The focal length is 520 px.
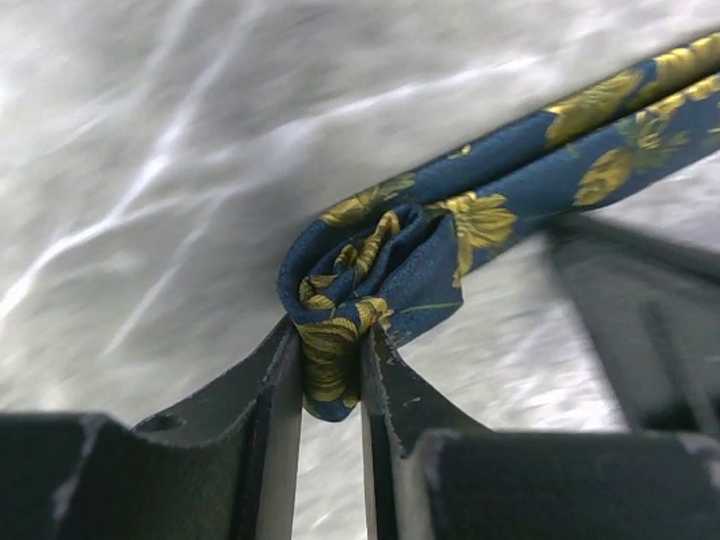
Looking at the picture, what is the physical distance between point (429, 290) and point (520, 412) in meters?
0.14

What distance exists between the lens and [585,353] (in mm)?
264

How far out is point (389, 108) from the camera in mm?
152

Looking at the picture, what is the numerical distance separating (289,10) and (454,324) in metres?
0.13

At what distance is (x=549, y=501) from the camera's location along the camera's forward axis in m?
0.03

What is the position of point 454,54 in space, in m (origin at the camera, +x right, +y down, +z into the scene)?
(0.028, -0.063, 0.151)

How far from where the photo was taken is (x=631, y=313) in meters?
0.17

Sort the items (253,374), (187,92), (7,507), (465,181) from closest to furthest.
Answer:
(7,507)
(253,374)
(187,92)
(465,181)

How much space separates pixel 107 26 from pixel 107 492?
0.11 meters

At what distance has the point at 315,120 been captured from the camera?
14.5 cm

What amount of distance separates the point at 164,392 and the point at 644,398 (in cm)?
16.3

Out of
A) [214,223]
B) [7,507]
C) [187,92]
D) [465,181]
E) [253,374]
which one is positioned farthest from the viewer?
[465,181]

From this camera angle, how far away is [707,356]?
16.8 cm

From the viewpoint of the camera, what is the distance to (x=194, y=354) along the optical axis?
16.9 cm

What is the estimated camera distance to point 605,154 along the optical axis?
0.18 m

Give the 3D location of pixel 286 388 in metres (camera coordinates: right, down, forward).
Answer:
(-0.013, 0.021, 0.093)

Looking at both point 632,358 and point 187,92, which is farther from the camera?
point 632,358

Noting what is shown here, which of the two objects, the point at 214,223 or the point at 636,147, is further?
the point at 636,147

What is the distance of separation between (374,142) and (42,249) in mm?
95

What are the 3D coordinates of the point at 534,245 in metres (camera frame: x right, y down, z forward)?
(0.069, -0.010, 0.207)

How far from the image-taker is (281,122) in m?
0.14

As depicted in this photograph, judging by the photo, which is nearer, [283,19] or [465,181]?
[283,19]

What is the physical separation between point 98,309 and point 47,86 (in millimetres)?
62
